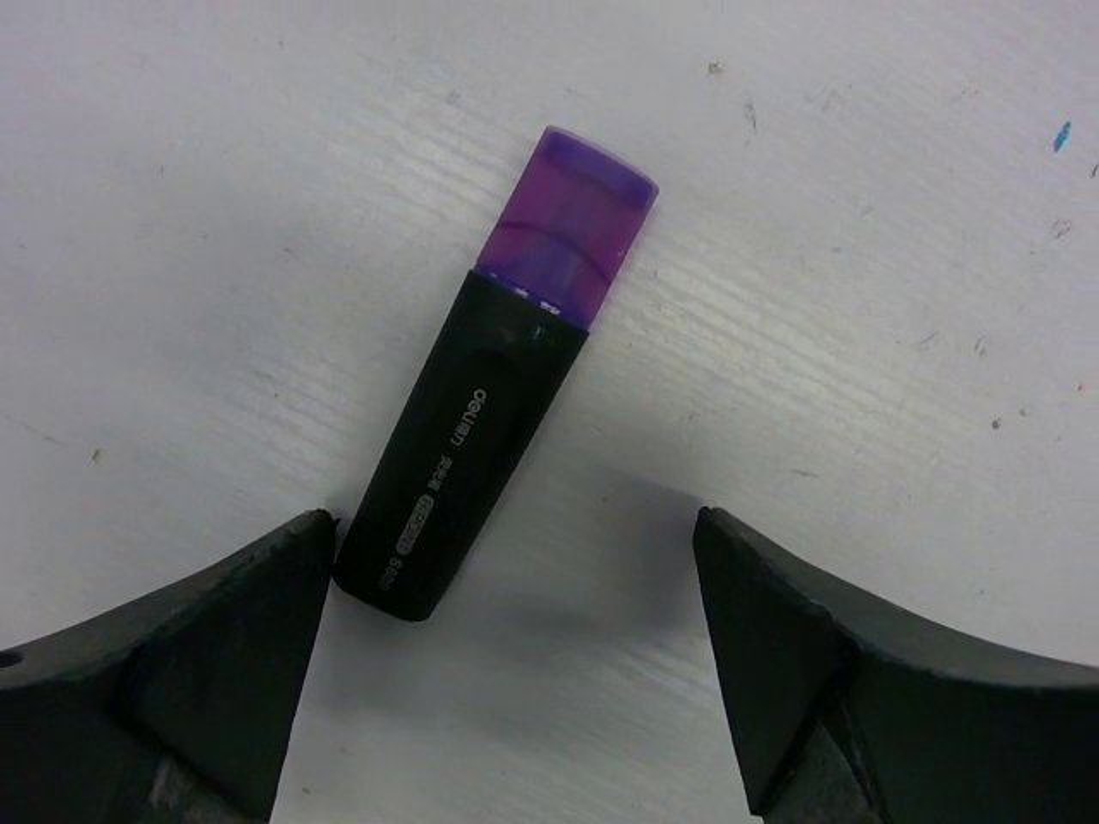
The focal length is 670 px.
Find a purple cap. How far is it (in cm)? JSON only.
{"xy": [577, 206], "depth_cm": 13.1}
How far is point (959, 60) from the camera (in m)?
0.14
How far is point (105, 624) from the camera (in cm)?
8.9
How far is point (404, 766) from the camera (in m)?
0.16
